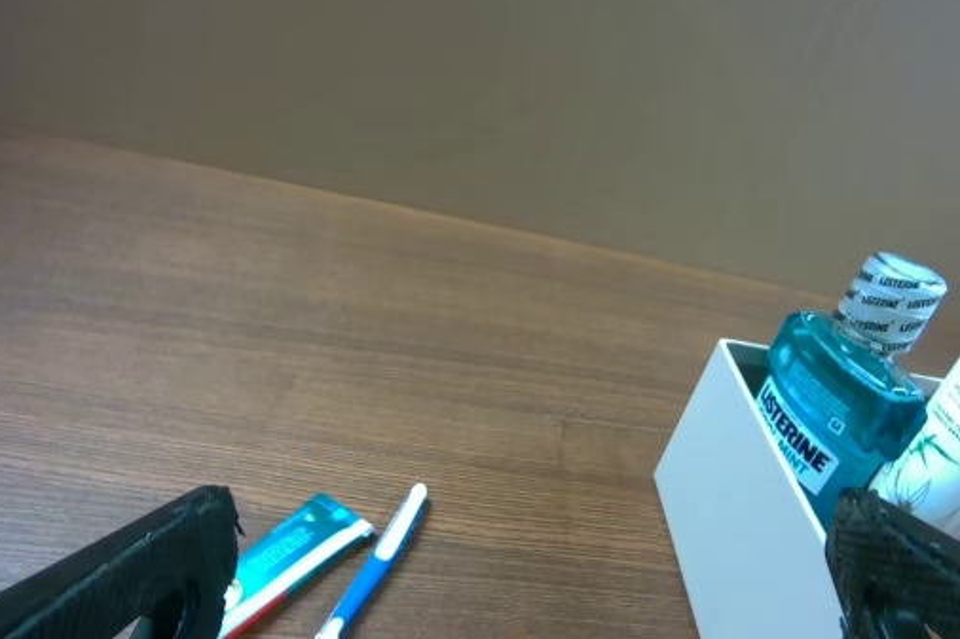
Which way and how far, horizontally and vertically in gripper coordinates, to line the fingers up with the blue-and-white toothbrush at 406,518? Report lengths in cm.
Left 5.9 cm and down 14.3 cm.
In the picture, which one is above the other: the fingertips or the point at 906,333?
The point at 906,333.
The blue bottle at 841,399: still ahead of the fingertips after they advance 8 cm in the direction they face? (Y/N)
Y.
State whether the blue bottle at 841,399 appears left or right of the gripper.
Right.
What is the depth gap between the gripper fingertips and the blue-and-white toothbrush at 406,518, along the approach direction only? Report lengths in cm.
13.9 cm.
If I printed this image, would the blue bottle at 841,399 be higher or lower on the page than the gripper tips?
Higher.
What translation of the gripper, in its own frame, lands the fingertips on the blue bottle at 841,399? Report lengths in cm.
Right 12.7 cm, down 7.7 cm and forward 13.9 cm.
